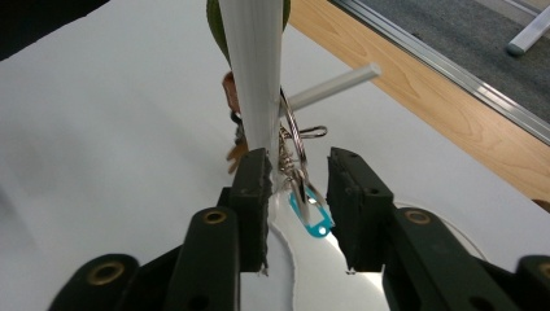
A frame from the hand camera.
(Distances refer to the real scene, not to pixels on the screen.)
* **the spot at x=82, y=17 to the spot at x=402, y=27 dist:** 1248 mm
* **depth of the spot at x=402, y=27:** 1233 mm
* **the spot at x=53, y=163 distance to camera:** 284 mm
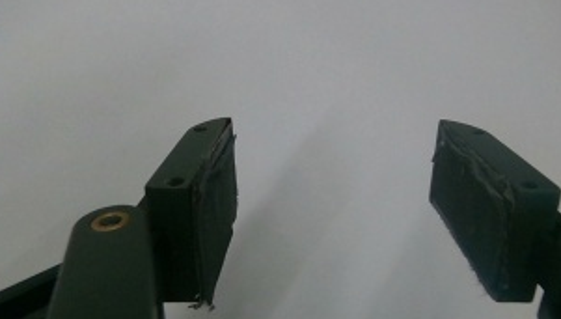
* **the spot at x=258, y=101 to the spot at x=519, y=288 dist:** 111 mm
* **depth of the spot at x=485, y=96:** 179 mm
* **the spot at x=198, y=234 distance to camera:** 78 mm
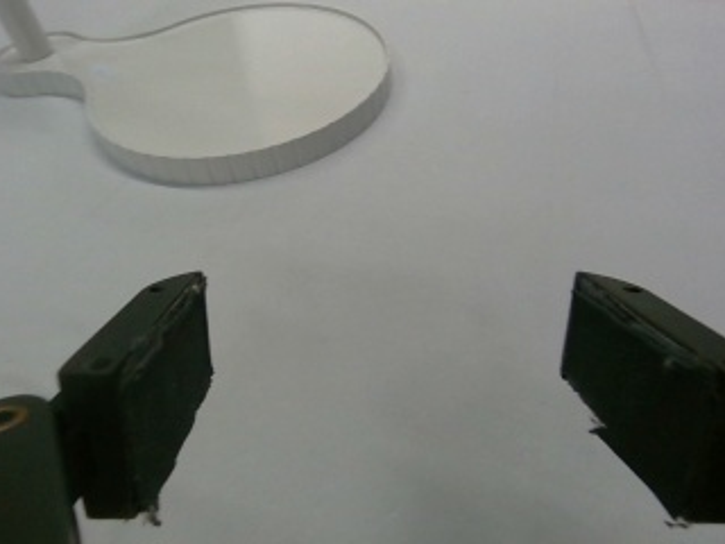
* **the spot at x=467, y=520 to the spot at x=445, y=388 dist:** 39 mm
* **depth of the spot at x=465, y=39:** 303 mm
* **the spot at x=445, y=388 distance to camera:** 161 mm
